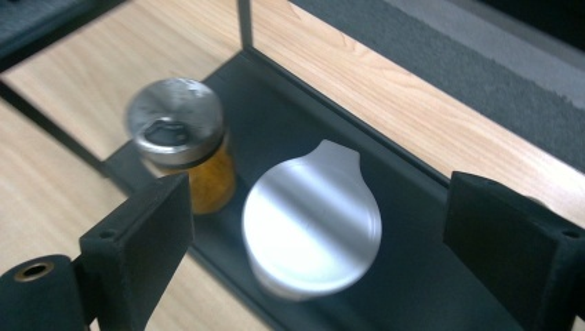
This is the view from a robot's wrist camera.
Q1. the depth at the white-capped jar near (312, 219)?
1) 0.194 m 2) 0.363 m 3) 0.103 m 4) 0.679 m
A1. 1

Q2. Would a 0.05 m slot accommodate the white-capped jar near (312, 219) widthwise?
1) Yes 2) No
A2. 2

